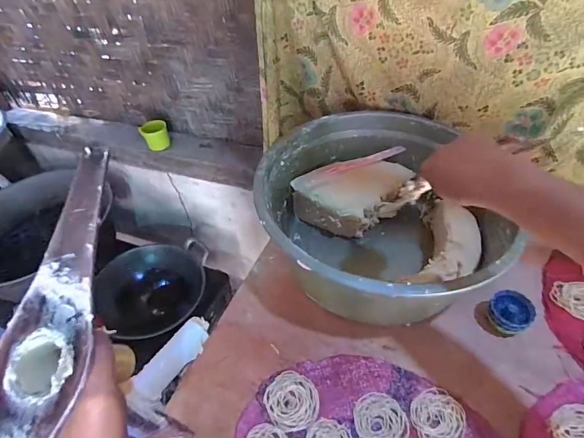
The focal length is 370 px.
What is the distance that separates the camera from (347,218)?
675 millimetres

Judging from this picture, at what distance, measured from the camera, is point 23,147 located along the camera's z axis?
4.546 feet

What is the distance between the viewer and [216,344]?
0.60 metres

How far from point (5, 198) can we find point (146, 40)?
2.469 feet

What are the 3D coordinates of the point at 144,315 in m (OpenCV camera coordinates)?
(-0.433, 0.283, 1.089)

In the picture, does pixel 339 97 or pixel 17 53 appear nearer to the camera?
pixel 339 97

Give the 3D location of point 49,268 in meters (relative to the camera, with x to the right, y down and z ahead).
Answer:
(-0.171, 0.035, 0.261)

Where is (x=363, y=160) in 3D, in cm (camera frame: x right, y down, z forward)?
(13.9, -11.4, 71.6)

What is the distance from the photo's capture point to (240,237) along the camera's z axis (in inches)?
50.60

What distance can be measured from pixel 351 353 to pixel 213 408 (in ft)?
0.72

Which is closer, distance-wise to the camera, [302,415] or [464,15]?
[302,415]

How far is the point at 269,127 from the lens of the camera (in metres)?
0.89

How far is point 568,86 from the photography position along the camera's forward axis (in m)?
0.61

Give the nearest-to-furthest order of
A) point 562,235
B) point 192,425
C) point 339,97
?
point 562,235
point 192,425
point 339,97

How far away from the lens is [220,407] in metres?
0.53

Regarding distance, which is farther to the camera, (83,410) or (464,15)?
(464,15)

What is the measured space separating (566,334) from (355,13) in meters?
0.64

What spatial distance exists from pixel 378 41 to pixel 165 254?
2.772ft

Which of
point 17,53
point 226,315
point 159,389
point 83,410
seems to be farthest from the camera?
point 17,53

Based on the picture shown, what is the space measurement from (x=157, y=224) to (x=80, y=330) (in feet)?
4.43

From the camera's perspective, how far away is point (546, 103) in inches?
25.36

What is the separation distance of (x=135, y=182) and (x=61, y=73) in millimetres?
445

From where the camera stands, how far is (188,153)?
1.15 metres
